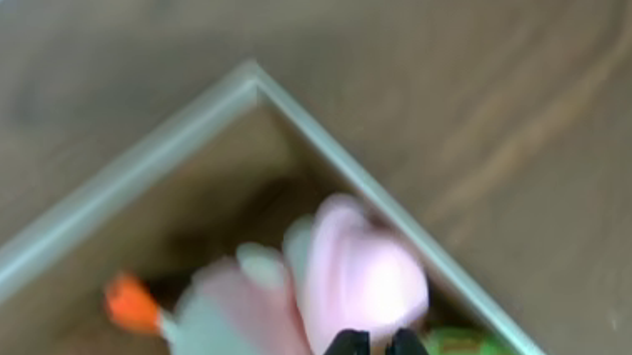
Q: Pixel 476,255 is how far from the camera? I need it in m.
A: 0.268 m
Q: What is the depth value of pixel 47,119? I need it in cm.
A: 34.7 cm
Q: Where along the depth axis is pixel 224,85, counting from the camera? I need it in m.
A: 0.333 m
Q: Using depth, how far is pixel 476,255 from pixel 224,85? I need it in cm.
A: 17.8 cm
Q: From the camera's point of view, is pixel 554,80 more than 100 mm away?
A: yes
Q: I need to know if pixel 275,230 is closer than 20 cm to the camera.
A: no
